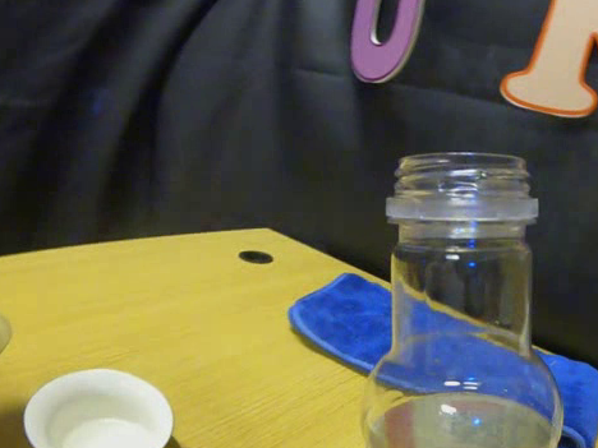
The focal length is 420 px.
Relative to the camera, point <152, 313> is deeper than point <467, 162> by 14.2 inches.
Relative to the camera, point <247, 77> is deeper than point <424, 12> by 12.3 inches.
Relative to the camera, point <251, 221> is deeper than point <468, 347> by 32.4 inches.
